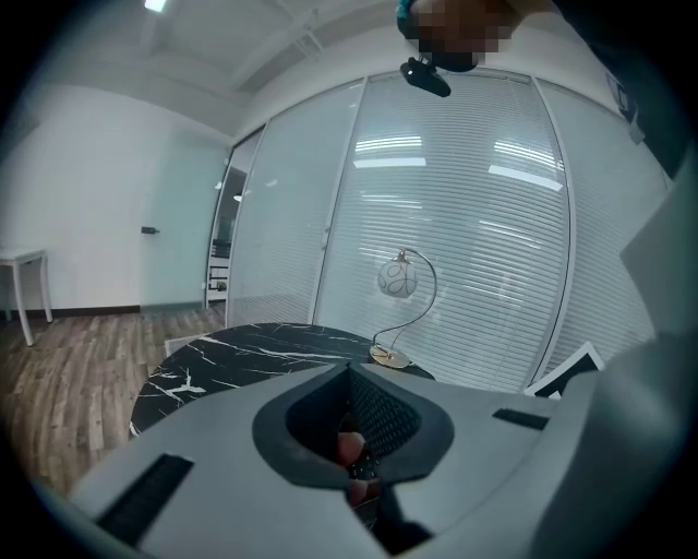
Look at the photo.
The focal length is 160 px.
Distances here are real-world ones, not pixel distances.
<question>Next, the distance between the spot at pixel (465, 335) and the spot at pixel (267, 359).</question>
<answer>approximately 0.719 m</answer>
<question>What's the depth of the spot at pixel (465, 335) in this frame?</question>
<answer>approximately 0.562 m</answer>
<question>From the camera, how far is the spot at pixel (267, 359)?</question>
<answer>approximately 0.436 m</answer>
